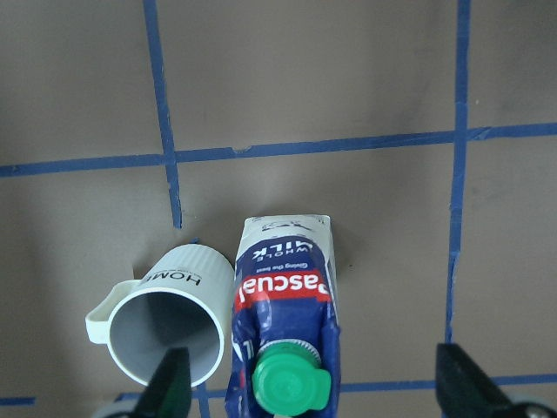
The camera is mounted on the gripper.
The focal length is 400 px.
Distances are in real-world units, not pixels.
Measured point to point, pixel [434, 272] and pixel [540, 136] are 14.4 cm apart.
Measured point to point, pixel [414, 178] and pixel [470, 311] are 14.0 cm apart.
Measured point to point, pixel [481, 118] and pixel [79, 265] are 37.9 cm apart.
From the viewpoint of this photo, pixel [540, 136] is 33.3 cm away.
